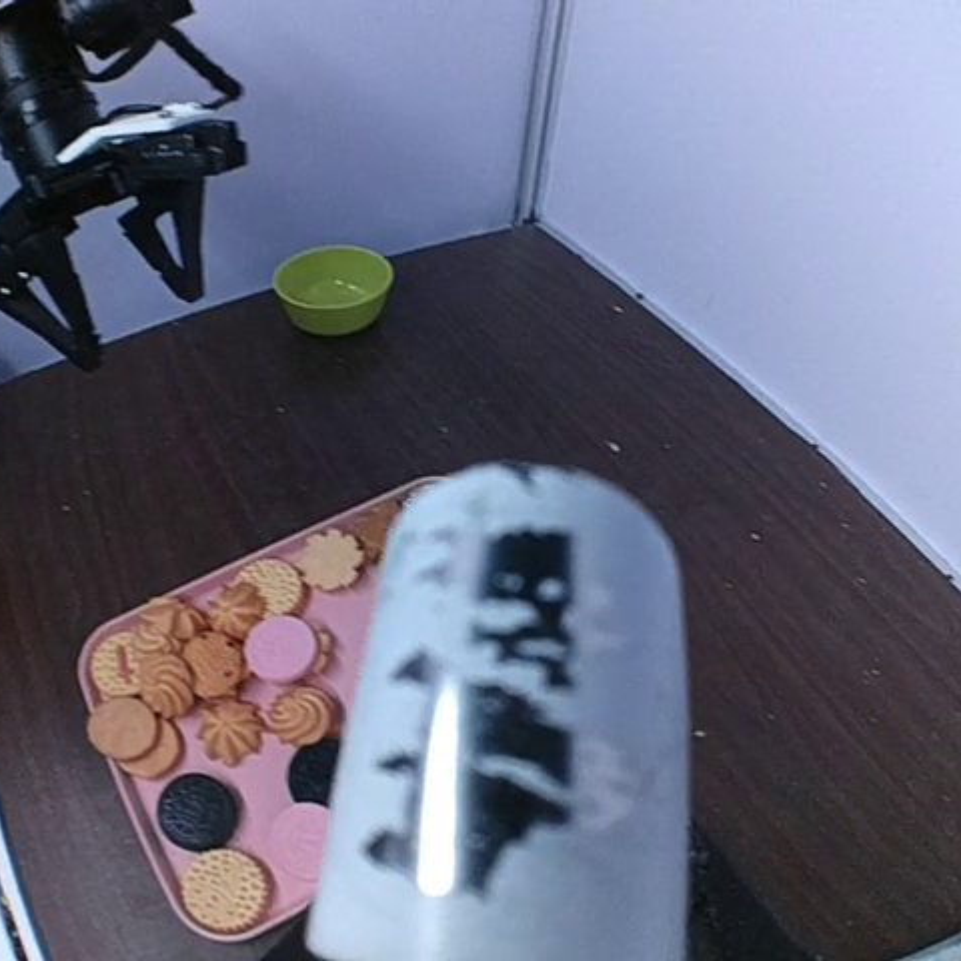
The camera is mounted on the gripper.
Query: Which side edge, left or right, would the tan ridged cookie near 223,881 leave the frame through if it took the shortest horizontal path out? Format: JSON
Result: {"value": "left"}
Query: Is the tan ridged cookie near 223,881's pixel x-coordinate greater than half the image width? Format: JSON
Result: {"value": "no"}
